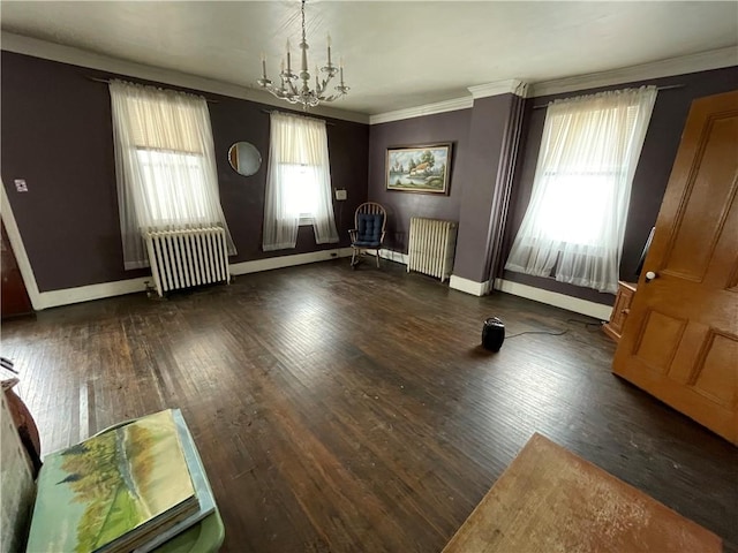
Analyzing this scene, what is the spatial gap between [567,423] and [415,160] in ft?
13.4

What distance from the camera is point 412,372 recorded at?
2.42 metres

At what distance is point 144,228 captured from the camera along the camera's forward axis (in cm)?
358

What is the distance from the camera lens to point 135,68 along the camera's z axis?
10.7 feet

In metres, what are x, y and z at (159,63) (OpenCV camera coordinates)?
(-2.21, -2.25, 3.23)

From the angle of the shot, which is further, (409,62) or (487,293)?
(487,293)

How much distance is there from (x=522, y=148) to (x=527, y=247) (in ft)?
3.97

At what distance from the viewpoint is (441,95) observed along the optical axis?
405cm

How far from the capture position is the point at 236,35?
2.50 meters

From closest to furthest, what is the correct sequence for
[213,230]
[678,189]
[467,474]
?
[467,474], [678,189], [213,230]

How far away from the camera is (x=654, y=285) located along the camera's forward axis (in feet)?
6.93

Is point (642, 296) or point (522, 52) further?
point (522, 52)

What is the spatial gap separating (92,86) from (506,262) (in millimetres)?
5065

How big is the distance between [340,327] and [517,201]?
275 centimetres

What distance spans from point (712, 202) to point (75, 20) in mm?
4595

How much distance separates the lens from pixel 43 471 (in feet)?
2.66

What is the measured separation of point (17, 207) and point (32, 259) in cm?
52

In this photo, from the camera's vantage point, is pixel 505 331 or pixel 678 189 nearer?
pixel 678 189

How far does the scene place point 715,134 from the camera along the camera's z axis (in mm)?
1799

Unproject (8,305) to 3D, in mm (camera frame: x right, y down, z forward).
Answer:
(-3574, 292, 3033)

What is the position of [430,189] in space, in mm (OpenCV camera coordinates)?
(962, -1358, 4770)

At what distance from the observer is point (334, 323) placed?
321 centimetres

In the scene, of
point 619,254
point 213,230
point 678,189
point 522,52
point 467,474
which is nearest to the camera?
point 467,474
